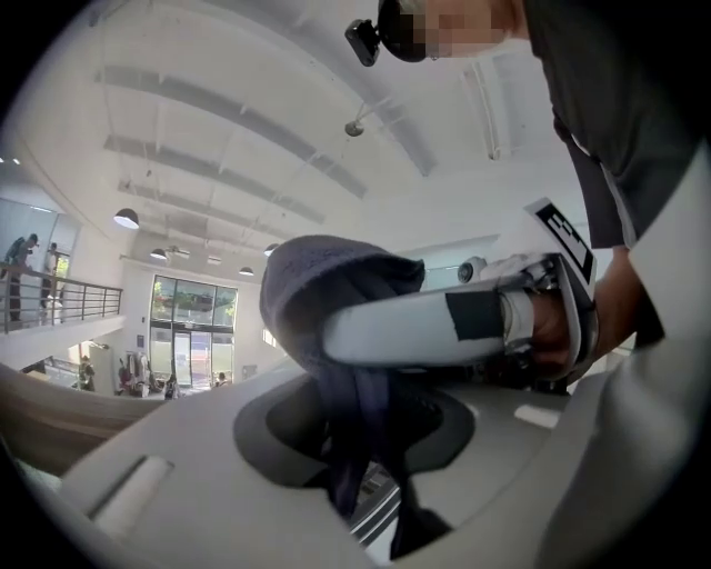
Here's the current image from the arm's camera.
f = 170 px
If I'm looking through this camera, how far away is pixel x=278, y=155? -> Approx. 236.6cm
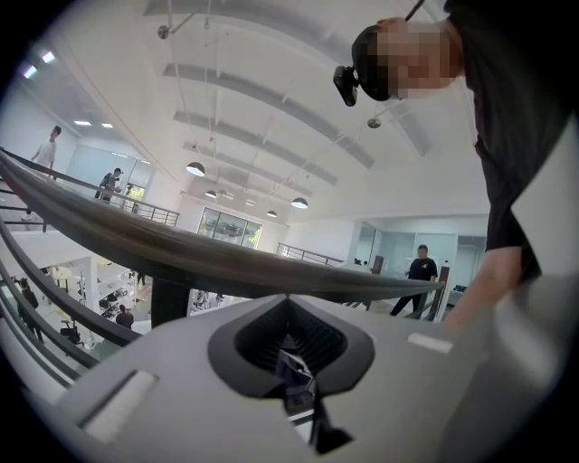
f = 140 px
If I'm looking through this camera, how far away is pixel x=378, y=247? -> Approx. 428.6cm
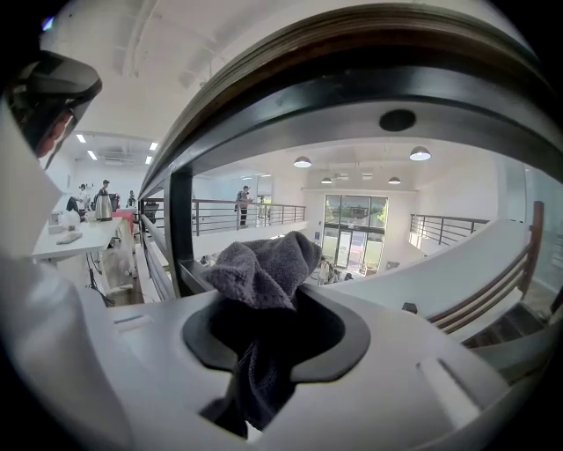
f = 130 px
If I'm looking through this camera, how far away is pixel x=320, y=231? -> Approx. 753.3cm
